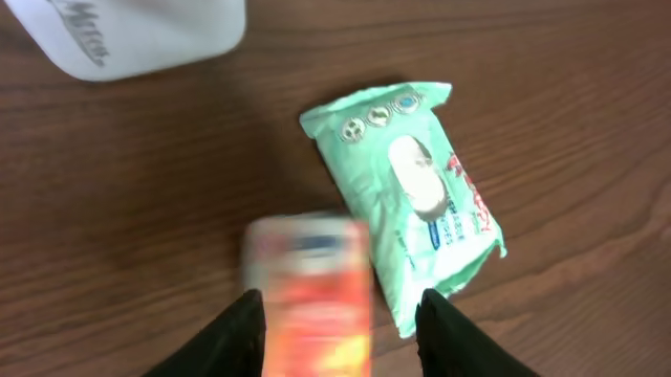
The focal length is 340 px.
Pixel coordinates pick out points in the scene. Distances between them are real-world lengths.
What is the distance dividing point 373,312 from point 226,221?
3.56 inches

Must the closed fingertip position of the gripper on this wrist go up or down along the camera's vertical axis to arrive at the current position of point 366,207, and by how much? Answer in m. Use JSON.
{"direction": "up", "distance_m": 0.025}

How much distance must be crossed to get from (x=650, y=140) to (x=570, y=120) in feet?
0.286

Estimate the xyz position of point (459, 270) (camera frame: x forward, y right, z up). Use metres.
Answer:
(0.171, 0.061, -0.041)

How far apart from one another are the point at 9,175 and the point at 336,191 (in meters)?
0.150

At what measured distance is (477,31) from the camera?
0.824 feet

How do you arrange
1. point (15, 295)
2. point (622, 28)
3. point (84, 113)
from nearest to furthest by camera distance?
point (15, 295) → point (84, 113) → point (622, 28)

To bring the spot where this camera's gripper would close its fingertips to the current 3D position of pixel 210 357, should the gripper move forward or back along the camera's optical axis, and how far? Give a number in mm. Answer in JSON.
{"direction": "back", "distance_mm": 31}

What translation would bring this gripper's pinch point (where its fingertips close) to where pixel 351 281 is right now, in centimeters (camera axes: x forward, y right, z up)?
(5.8, 0.7, -0.8)

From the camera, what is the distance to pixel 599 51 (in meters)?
0.289

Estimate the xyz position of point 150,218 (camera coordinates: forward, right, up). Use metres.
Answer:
(0.161, -0.089, -0.014)

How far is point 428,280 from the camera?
16.5 centimetres

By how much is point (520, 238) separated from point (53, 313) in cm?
25.2

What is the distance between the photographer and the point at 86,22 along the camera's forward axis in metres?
0.140

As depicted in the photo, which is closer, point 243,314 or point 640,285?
point 243,314

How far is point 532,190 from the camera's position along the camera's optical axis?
0.232 m

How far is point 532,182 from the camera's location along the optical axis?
0.233 meters

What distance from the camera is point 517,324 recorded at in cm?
20.5

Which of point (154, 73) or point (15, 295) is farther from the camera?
point (154, 73)

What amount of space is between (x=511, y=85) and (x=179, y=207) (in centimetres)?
23.7

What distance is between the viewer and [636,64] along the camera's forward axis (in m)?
0.301

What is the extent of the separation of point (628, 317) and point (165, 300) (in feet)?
0.956

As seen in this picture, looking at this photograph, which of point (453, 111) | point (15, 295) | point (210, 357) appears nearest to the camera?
point (210, 357)

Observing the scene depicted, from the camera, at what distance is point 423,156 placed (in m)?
0.163

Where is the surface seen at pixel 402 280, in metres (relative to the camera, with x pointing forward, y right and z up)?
(0.161, 0.030, -0.043)

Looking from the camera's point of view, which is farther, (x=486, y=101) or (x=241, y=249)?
(x=486, y=101)

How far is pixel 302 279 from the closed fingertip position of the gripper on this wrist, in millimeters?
54
